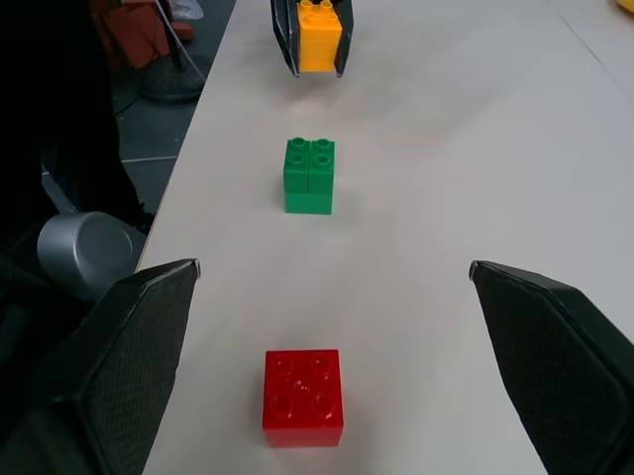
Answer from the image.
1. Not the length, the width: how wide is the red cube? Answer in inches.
1.2
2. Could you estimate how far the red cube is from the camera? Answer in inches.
5.7
